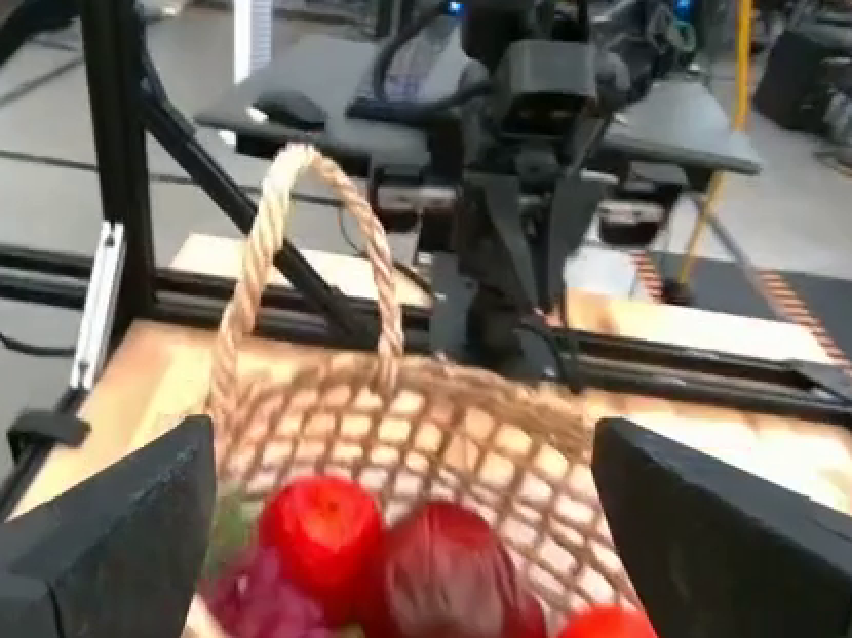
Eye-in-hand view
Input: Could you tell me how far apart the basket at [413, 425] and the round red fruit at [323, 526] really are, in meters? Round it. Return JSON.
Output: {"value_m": 0.09}
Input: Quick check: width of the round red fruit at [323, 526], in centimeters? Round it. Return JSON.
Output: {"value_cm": 6}
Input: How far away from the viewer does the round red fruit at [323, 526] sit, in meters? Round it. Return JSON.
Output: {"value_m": 0.35}
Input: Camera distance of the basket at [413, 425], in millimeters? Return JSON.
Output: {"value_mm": 397}
